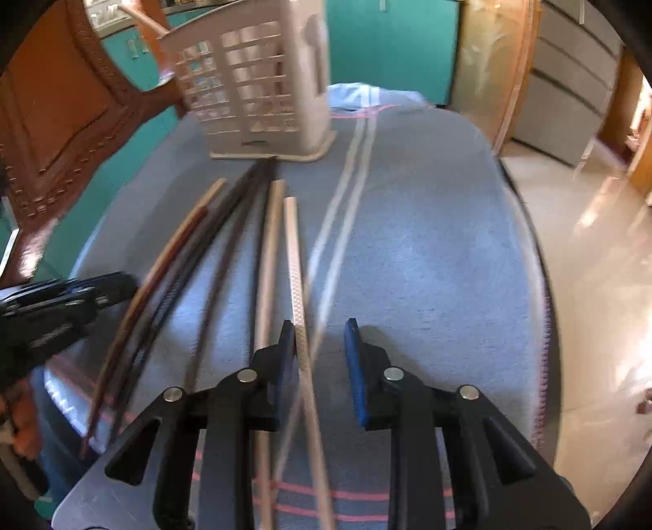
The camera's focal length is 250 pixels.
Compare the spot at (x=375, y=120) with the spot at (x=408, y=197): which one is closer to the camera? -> The spot at (x=408, y=197).
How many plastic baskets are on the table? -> There is one plastic basket on the table.
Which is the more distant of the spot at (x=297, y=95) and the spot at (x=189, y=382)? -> The spot at (x=297, y=95).
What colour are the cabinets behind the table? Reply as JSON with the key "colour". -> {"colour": "teal"}
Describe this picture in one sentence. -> A robot's dark gripper reaches over a cloth-covered table where several long thin sticks lie near a plastic basket, with a carved wooden chair and cabinets around it.
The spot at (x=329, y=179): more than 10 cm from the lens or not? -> Yep.
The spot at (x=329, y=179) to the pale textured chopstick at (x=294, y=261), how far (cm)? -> Roughly 8.3 cm.
